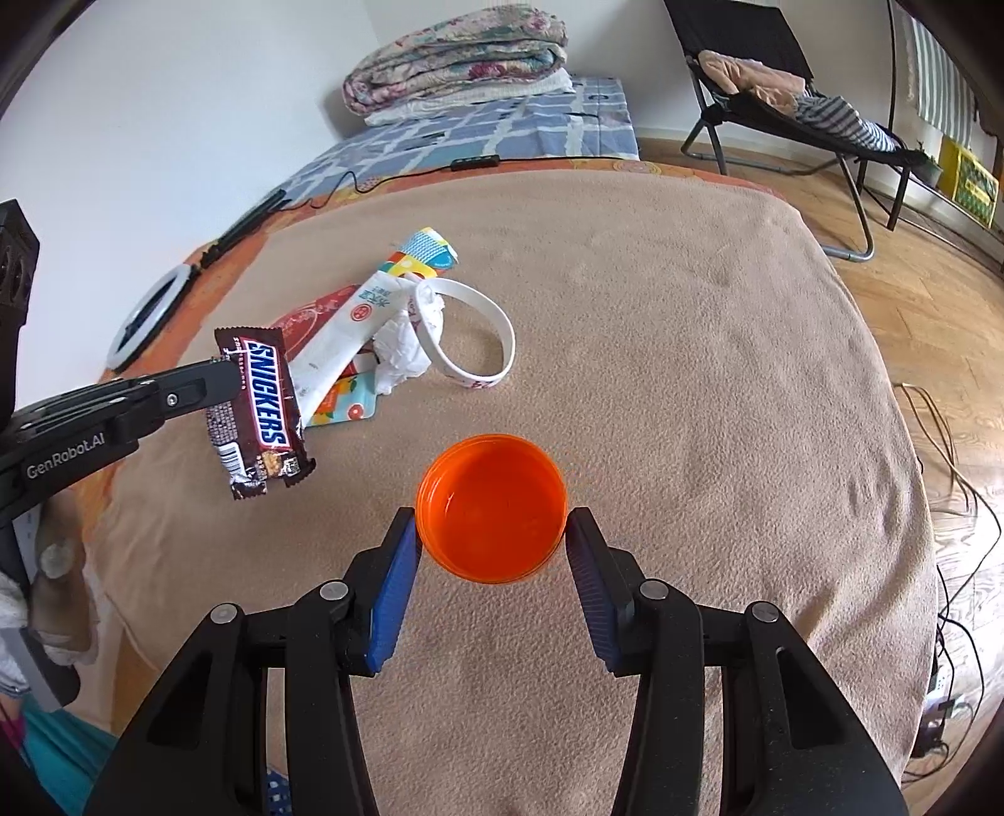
[request] How broad is the orange cap in cm? Format: JSON
[reply] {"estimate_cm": 4.4}
[request] Give me the depth of the orange cap. (in cm) Format: JSON
[reply] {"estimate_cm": 11.5}
[request] What's the depth of the tan blanket at x=698, y=372 in this frame in cm? Format: JSON
[reply] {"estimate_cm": 19.2}
